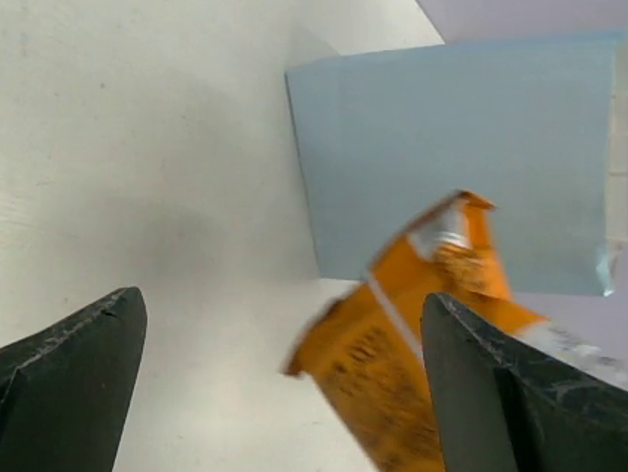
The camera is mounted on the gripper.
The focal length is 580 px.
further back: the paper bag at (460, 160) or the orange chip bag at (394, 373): paper bag
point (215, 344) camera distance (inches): 18.5
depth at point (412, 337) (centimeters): 28.8
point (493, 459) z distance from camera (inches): 3.7
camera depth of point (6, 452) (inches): 3.2
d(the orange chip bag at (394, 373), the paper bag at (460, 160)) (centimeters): 22.8
